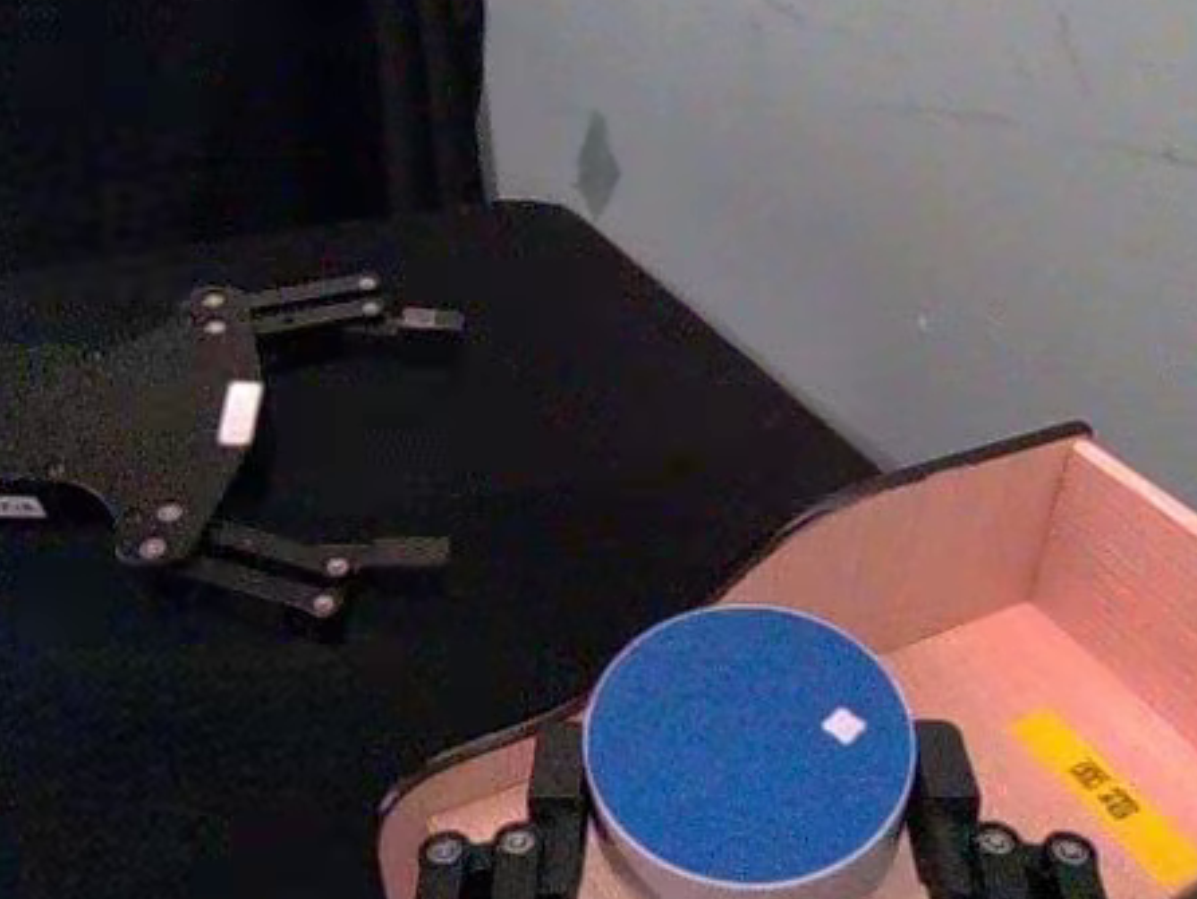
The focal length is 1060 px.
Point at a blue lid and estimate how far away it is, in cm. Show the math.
Pixel: (750, 736)
Edges: (586, 746), (913, 746)
Size in the image = 913 - 586 = 327 px
Actual size: about 4.6 cm
Depth = focal length * actual size / size in the image = 1060 * 4.6 / 327 = 14.9 cm
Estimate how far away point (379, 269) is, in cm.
67.7
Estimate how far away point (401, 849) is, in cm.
23.0
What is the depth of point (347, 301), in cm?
30.7
